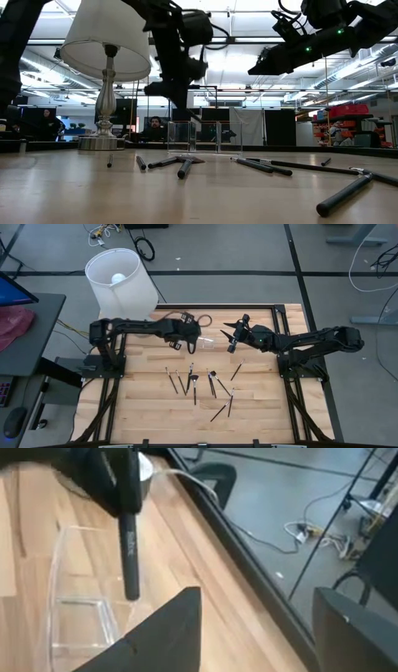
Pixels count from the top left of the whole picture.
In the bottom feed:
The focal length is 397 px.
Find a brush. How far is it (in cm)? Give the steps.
Location: (129, 553)
Opposite edges: (126, 513), (132, 600)
Apparent span = √((132 − 126)² + (600 − 513)²) = 87 px
True span ≈ 6.2 cm
Depth = focal length × true span ÷ apparent span = 397 × 6.2 ÷ 87 = 28.3 cm
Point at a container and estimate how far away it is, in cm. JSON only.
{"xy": [80, 608], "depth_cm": 35.0}
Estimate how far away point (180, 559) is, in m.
0.462
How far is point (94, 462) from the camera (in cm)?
25.6
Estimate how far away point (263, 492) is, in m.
2.866
